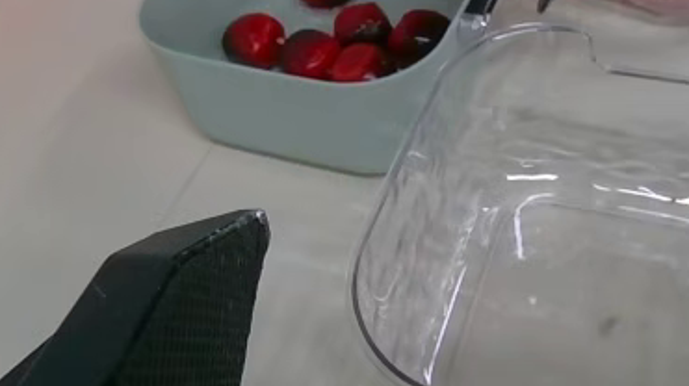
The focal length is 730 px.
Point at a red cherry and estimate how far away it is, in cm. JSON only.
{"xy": [251, 41], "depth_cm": 36.1}
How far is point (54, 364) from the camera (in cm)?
6.1
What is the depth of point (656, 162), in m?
0.32
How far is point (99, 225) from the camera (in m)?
0.32
